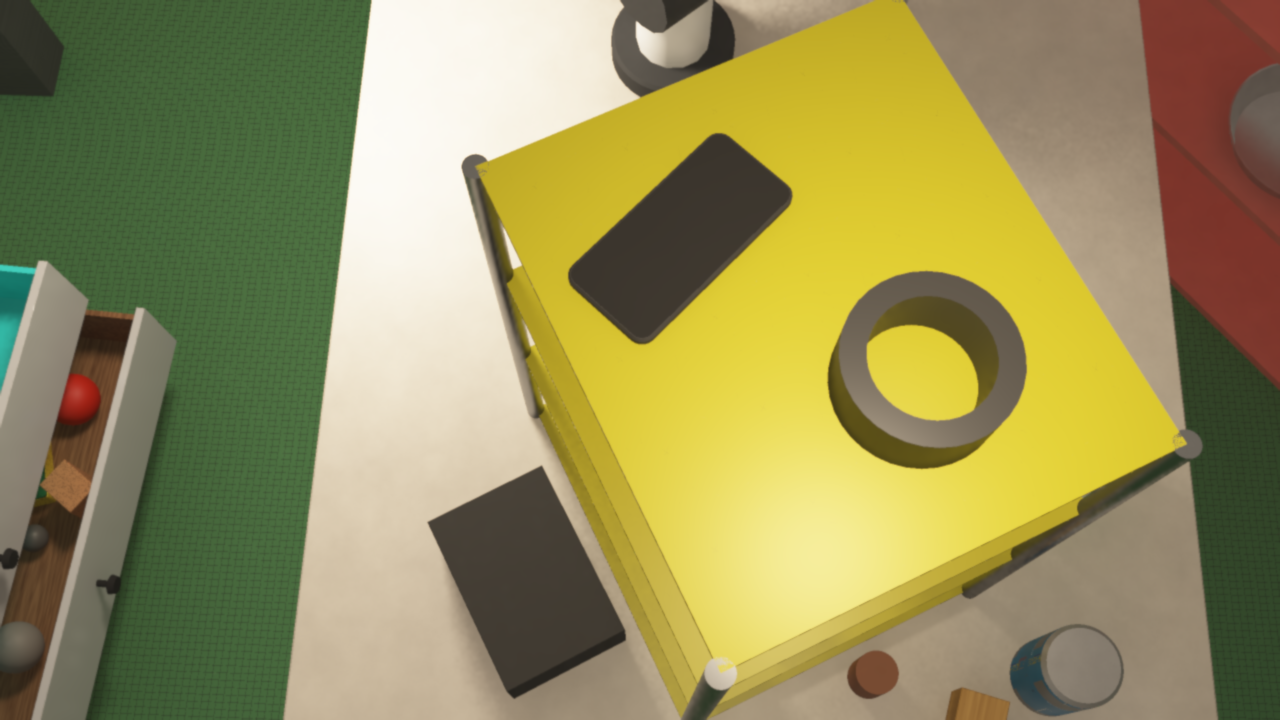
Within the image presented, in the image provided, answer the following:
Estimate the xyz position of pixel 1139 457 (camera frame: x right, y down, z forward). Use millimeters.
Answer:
(299, 58, 769)

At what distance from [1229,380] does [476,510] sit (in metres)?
1.44

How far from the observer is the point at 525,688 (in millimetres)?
1210

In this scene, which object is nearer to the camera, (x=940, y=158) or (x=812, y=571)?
(x=812, y=571)

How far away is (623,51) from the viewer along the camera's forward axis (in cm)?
144.1

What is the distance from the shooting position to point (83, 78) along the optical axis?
7.531 ft

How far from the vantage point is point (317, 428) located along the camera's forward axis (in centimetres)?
208.0

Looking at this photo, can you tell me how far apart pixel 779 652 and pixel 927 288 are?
0.30 meters

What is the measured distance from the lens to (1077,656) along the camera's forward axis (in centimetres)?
114.7

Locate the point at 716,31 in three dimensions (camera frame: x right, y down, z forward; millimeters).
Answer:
(86, -371, 1450)

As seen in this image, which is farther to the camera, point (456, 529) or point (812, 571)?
point (456, 529)

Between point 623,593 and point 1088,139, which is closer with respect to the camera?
point 623,593

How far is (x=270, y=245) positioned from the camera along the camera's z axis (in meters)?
2.19

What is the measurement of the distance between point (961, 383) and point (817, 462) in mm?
103

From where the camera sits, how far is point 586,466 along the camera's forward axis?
1.13 m

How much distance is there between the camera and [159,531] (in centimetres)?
202.3

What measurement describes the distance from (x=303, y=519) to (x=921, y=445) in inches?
58.84
